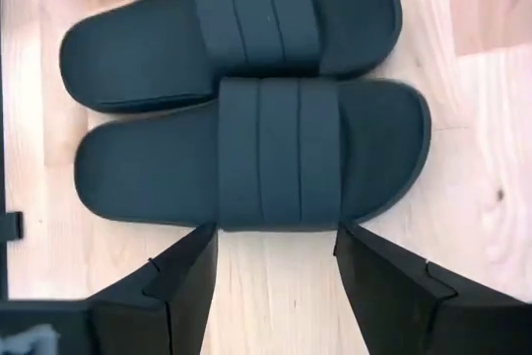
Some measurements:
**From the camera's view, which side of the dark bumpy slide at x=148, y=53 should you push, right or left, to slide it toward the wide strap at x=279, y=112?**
left

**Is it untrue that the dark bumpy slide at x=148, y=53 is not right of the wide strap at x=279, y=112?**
no

